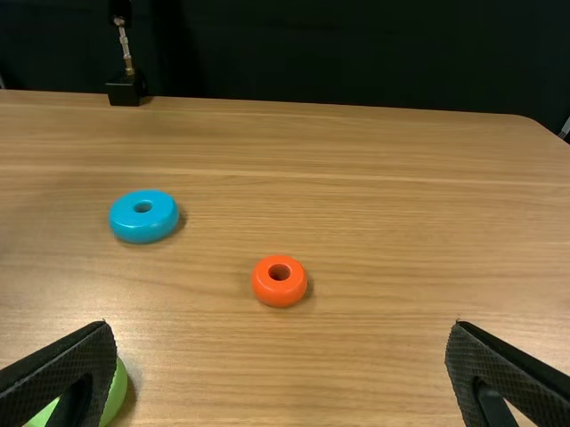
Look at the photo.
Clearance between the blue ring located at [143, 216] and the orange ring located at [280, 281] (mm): 94
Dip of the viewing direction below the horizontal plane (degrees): 39
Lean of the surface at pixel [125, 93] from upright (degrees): 11
